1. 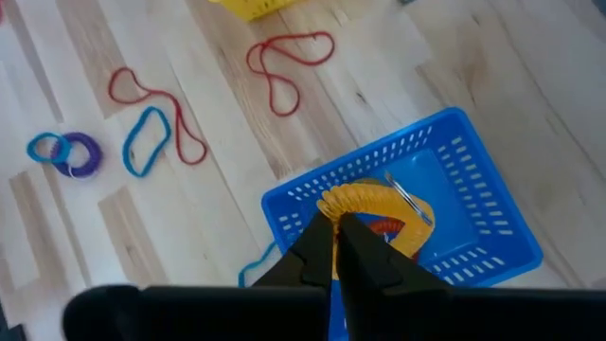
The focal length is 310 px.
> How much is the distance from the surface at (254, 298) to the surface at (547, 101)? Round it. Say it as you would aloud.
thirty-one centimetres
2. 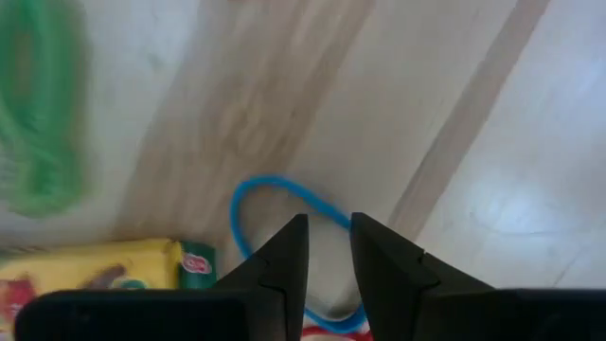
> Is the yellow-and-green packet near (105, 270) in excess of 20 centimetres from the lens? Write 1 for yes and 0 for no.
0
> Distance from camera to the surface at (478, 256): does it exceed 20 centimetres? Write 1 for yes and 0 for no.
0
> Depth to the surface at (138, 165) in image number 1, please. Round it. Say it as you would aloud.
thirty-one centimetres
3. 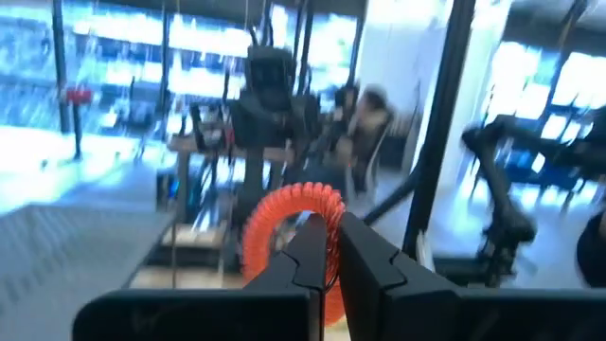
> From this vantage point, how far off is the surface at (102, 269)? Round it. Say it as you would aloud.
thirty-five centimetres
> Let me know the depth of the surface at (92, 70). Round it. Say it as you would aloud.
three hundred eighty-two centimetres
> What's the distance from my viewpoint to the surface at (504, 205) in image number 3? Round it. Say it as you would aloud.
seventy centimetres
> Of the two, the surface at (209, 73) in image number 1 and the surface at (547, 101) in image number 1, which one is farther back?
the surface at (209, 73) in image number 1
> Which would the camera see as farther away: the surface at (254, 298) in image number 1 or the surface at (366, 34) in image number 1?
the surface at (366, 34) in image number 1
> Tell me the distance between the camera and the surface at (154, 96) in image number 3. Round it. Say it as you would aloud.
three hundred ninety-three centimetres
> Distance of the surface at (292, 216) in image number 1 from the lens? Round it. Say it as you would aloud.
twenty-five centimetres
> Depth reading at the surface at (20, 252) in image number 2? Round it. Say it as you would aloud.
ten centimetres
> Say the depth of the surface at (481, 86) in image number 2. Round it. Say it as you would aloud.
eleven centimetres
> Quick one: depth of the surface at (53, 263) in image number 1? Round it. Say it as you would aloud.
thirty-one centimetres
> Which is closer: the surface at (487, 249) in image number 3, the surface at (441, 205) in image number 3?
the surface at (487, 249) in image number 3
